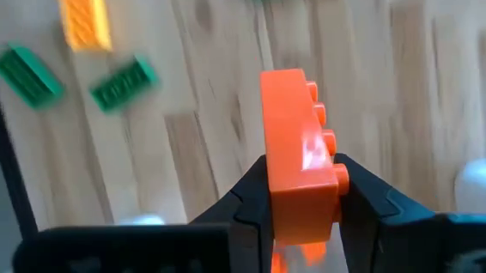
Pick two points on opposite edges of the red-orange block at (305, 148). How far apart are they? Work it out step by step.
True size ~ 6.9 cm
Endpoints: (298, 70), (314, 242)
Size in the image = sqrt((314 - 298)**2 + (242 - 70)**2) = 173 px
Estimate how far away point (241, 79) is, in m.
0.310
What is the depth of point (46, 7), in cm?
30.1
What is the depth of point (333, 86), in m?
0.311
